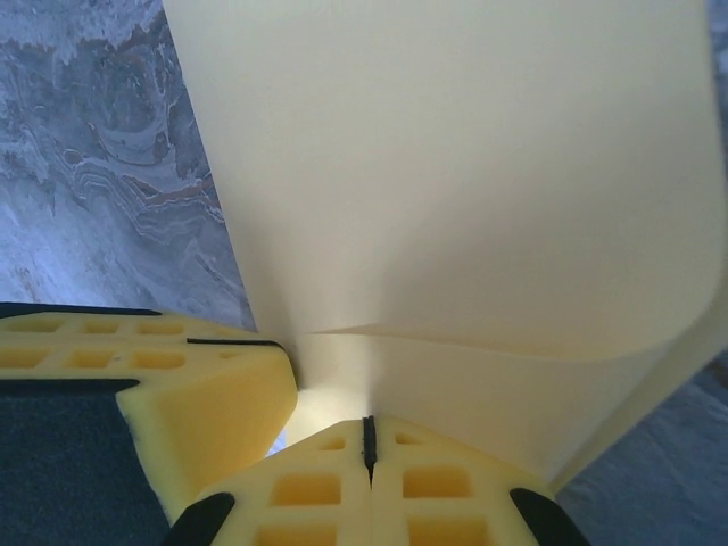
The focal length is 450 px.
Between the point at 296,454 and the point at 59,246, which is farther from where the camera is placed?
the point at 59,246

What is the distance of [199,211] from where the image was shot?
0.388 ft

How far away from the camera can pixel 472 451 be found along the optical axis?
0.246ft

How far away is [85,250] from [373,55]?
157mm

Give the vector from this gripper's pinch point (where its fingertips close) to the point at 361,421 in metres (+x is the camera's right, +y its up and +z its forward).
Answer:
(-0.002, 0.006, -0.005)

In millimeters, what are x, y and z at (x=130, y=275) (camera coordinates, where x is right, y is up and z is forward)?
(-83, -1, 156)

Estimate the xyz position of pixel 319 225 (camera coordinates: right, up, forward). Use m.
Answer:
(-0.010, 0.010, 0.091)

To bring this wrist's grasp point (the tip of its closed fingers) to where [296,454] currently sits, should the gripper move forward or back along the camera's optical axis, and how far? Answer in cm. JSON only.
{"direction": "back", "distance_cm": 1.8}

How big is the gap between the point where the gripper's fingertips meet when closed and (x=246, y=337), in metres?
0.038

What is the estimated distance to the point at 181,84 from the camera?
0.109 m

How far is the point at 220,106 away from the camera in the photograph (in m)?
0.101

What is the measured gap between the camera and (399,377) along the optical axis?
87 millimetres

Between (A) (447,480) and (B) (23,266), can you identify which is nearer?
(A) (447,480)

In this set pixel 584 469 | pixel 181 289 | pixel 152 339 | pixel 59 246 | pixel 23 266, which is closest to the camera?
pixel 584 469

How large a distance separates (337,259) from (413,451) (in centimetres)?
3.9

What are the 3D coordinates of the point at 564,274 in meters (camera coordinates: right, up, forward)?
(0.028, 0.000, 0.063)

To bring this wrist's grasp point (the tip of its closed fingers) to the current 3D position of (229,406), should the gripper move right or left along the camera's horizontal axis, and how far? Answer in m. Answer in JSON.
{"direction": "left", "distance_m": 0.028}

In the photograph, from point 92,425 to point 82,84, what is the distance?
0.406 feet

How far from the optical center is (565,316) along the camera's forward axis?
6.4cm

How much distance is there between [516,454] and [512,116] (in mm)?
55

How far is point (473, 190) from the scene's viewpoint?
68mm

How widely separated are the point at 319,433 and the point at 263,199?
0.052 m

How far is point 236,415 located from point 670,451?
73mm

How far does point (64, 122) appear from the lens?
16.0cm

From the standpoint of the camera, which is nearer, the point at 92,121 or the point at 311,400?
the point at 311,400

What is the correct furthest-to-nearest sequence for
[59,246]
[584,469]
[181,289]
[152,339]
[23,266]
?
[23,266] → [59,246] → [181,289] → [152,339] → [584,469]

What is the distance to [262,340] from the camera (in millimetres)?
105
